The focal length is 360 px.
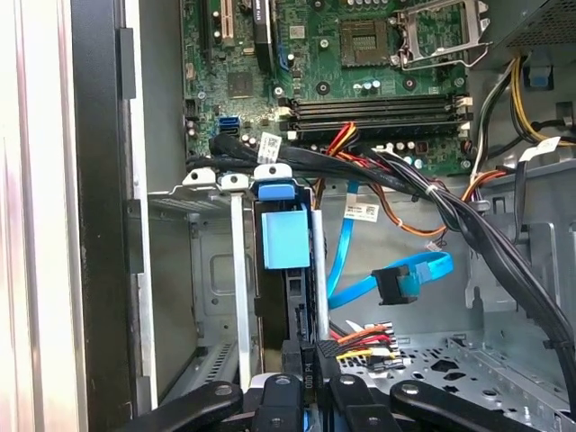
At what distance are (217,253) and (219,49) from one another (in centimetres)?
17.8

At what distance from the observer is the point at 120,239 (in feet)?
0.483

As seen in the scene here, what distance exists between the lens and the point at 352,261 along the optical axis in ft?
1.051

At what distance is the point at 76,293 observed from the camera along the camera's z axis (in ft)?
1.058

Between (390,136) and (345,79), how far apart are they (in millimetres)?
63

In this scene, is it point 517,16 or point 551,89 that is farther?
point 551,89

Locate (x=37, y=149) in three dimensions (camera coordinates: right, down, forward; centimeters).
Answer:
(-22.9, -6.5, 32.5)

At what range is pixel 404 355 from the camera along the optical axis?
0.969 feet

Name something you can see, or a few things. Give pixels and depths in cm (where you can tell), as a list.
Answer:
- disk [283, 238]: 16.4 cm
- blue cable [423, 270]
- black plug [326, 346]: 15.2 cm

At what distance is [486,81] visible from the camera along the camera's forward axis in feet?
1.035

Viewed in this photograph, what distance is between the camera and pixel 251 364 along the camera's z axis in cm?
16.8

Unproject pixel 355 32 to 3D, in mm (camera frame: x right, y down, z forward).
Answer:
(60, -163, 308)

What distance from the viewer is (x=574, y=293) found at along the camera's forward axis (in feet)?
0.649

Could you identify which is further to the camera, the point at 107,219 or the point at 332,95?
the point at 332,95

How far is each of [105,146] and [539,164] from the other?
0.253 metres

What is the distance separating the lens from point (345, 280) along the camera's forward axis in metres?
0.320

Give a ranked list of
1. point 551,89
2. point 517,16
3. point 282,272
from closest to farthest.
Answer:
point 282,272 < point 517,16 < point 551,89

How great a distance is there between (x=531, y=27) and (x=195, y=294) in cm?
33.1
